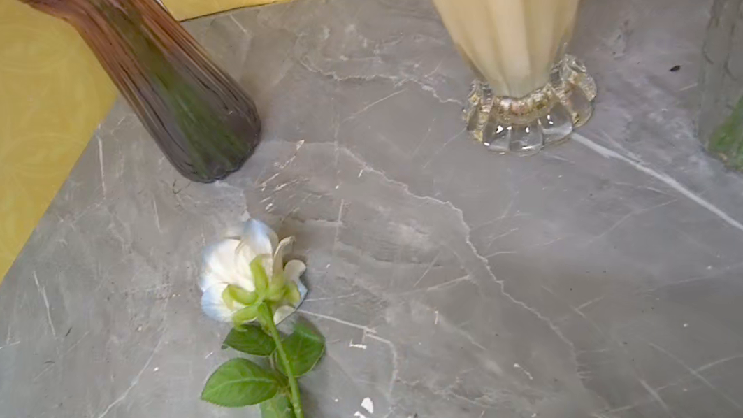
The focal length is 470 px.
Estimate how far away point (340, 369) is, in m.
0.32
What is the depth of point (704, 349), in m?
0.24
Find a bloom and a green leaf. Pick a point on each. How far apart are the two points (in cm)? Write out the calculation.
Bloom: at (251, 276), depth ≈ 34.1 cm
Green leaf: at (242, 384), depth ≈ 30.8 cm
Offset across the image ≈ 6.4 cm
Depth offset = 34.1 - 30.8 = 3.3 cm
Total distance = √(offset across the image² + depth offset²) = √(6.4² + 3.3²) = 7.2 cm
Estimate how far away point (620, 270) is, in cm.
27.6
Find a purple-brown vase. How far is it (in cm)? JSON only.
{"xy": [195, 110], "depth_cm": 42.7}
